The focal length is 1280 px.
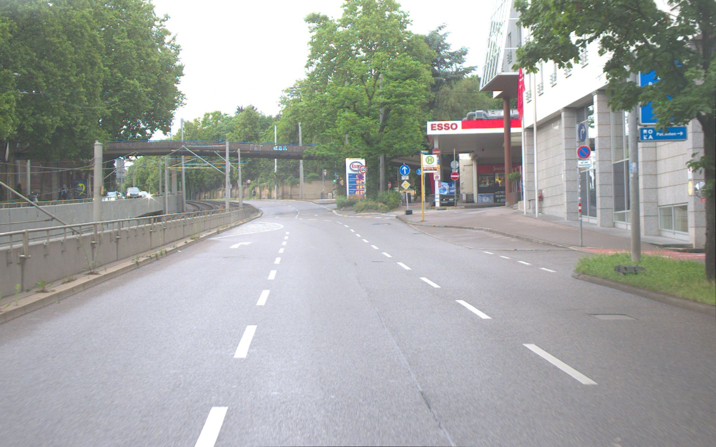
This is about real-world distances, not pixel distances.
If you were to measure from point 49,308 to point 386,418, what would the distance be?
9.34m

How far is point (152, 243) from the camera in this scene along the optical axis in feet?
109

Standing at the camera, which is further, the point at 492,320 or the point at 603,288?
the point at 603,288

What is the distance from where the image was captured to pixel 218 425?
8.46 metres

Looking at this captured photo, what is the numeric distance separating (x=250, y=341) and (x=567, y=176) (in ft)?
161

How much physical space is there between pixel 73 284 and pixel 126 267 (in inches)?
205

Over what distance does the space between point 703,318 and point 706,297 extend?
6.20ft

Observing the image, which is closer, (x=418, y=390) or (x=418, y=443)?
(x=418, y=443)

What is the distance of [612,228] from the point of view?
45013 millimetres

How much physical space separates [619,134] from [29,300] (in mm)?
36477

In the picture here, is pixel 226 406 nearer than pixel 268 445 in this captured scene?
No

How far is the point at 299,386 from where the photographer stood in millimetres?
10184

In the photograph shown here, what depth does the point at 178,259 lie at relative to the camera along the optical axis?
2968 cm

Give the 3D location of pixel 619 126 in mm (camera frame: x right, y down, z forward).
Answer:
(10347, -3610, 50027)

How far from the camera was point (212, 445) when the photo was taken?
787cm

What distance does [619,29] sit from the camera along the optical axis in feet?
79.1

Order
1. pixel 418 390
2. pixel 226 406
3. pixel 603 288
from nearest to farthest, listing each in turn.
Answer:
pixel 226 406 → pixel 418 390 → pixel 603 288

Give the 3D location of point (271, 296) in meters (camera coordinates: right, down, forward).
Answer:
(-1.29, 1.18, 19.57)

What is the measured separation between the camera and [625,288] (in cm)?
2098

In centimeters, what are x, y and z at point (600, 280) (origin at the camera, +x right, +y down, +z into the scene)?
(449, 112, 2344)

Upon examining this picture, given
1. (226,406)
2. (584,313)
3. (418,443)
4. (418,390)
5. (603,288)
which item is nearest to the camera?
(418,443)

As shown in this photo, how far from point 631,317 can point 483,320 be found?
6.45 feet

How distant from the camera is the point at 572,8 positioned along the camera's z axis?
19922 millimetres
